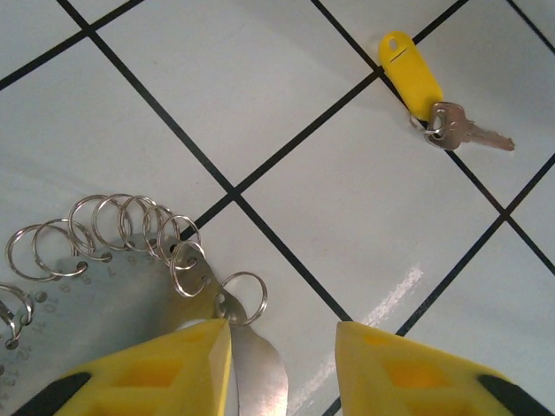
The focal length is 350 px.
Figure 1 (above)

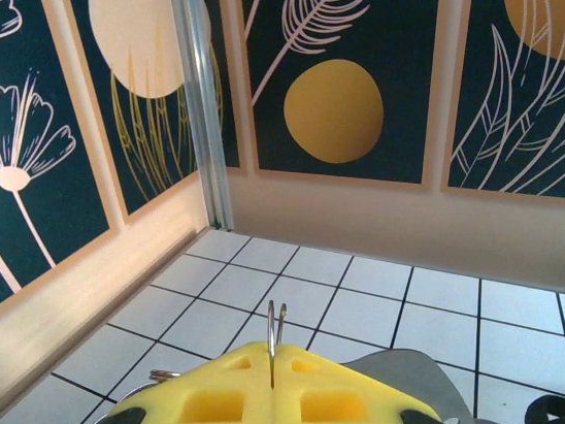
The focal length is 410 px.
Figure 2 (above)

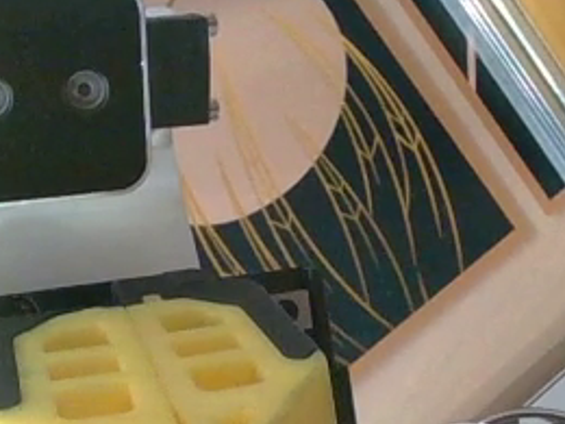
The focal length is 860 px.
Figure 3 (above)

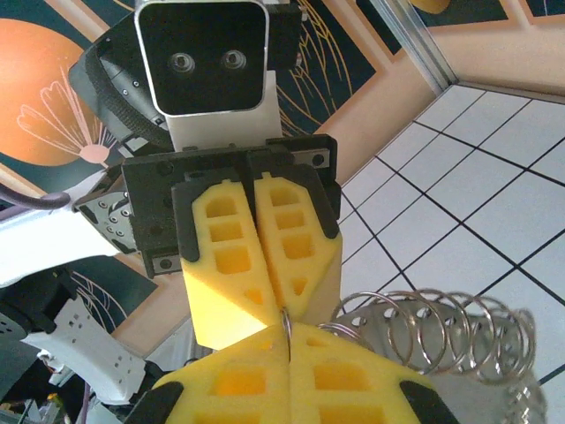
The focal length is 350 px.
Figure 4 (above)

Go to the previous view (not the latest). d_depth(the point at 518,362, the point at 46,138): 65.5 centimeters
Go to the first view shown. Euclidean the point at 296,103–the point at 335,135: 2.5 centimeters
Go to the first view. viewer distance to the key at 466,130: 18.2 centimeters
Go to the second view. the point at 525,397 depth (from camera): 45.6 centimeters
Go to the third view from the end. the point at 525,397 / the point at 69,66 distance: 68.4 centimeters
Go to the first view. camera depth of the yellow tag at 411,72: 17.7 centimeters
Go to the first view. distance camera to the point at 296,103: 17.1 centimeters
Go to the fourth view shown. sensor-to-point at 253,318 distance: 9.7 centimeters
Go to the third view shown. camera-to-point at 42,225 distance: 17.4 centimeters
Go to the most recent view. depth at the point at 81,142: 69.3 centimeters
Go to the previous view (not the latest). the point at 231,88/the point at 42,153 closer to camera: the point at 42,153
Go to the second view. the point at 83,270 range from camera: 59.0 centimeters
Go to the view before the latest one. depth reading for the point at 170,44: 17.4 centimeters
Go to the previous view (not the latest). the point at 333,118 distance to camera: 78.4 centimeters
